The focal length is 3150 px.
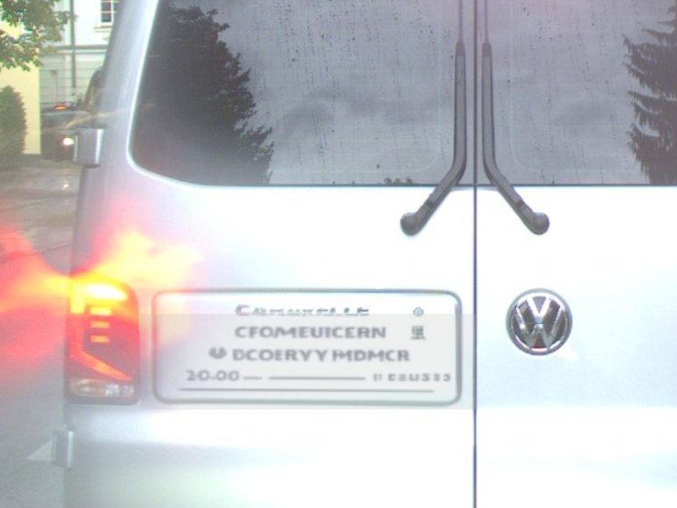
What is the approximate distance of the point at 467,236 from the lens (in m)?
6.56

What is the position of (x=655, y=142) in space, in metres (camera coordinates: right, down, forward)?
(0.67, -0.23, 6.61)

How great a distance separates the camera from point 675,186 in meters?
6.53

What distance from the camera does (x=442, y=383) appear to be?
21.5 feet

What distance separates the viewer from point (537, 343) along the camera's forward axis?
256 inches

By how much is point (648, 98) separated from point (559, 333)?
0.52m

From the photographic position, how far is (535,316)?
6.55 meters

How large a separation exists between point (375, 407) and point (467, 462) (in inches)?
8.8

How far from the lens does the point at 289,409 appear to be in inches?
262

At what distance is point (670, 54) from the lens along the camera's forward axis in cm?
651

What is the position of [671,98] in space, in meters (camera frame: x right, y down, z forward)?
(0.69, -0.32, 6.52)

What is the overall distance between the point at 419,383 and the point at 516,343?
22 centimetres

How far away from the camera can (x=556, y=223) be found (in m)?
6.51

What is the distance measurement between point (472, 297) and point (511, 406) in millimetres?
241

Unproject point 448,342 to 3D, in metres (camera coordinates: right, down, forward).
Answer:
(0.23, 0.18, 6.55)

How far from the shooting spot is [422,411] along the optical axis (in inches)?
260
